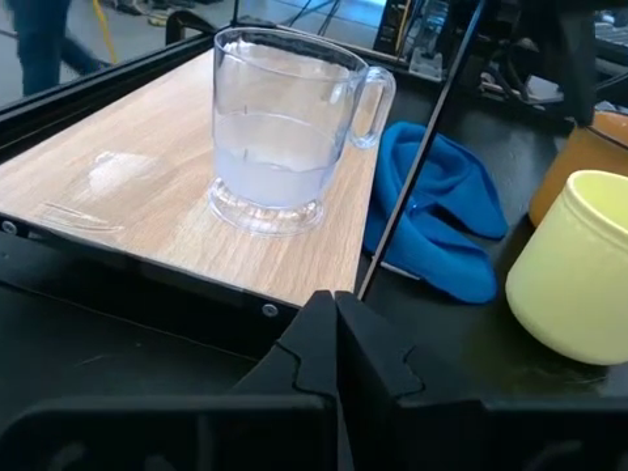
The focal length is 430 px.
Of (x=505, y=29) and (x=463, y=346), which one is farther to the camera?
(x=505, y=29)

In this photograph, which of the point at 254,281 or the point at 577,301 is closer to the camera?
the point at 254,281

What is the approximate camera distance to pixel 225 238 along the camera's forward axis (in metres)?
0.208

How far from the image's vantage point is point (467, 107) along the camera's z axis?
2.018 feet

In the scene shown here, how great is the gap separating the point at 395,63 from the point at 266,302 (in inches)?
24.09

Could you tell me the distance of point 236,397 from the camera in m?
0.036

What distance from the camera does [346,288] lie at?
0.646ft

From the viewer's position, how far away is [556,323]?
243mm

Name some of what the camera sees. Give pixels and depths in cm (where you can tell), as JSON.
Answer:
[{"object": "light-wood shelf", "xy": [109, 170], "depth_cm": 23.4}, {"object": "crumpled blue cloth", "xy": [433, 246], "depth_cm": 29.0}, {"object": "small clear cup", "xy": [280, 131]}]

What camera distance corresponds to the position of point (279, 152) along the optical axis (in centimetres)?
19.1

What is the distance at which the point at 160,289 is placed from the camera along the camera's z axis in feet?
0.769

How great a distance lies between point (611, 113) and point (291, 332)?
1.309 ft

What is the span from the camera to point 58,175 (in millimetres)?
219

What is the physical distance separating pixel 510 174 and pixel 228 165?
14.26 inches

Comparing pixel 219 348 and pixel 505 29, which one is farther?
pixel 505 29

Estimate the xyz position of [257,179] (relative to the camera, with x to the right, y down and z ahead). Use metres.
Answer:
(-0.027, -0.026, 0.201)

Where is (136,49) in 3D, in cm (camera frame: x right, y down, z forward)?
(-127.3, -133.6, 297.2)

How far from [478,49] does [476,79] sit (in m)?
0.042
